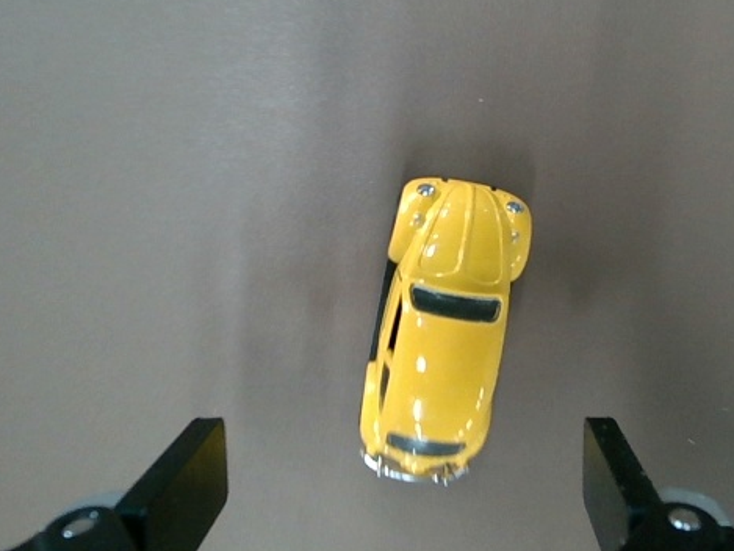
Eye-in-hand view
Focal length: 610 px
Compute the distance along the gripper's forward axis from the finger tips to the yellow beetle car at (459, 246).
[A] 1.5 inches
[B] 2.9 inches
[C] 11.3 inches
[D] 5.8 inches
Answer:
[A] 1.5 inches
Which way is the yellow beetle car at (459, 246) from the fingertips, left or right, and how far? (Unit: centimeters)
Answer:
right 1.5 centimeters
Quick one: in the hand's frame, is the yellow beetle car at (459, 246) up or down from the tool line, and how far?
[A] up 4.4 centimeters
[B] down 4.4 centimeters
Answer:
[A] up 4.4 centimeters
